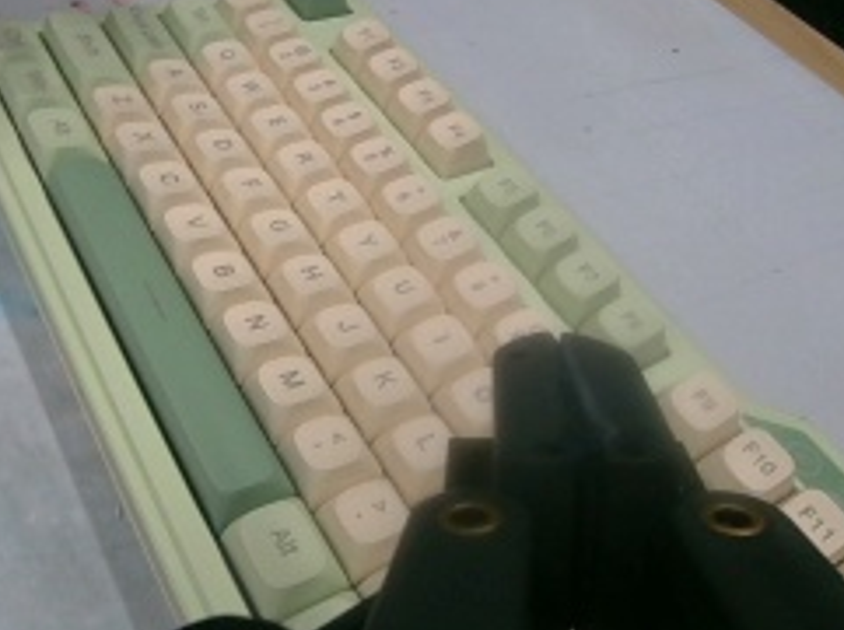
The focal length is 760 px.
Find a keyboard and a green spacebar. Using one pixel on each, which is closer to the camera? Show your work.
Keyboard: pixel (292, 239), depth ~ 20.0 cm
Green spacebar: pixel (204, 421), depth ~ 16.3 cm
Comparison: 16.3 < 20.0
Answer: green spacebar
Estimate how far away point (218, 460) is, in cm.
15.8
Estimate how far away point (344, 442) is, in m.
0.166
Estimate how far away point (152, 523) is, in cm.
15.6
